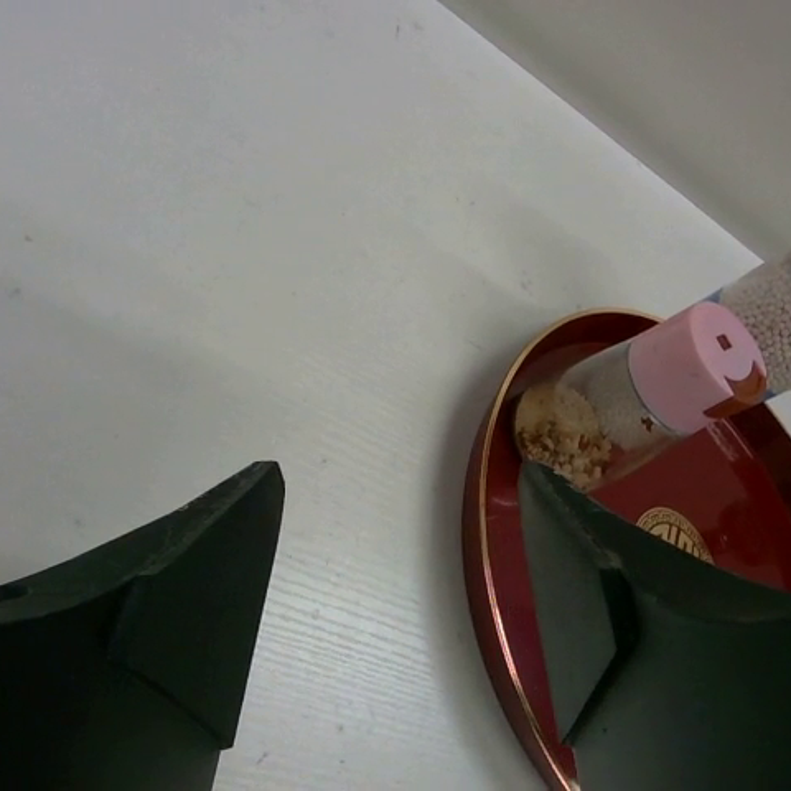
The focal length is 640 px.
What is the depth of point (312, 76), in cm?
36.0
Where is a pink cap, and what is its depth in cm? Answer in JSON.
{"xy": [696, 366], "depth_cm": 24.7}
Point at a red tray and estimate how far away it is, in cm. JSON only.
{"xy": [735, 495], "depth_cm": 41.5}
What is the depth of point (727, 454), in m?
0.429
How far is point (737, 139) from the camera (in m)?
0.526
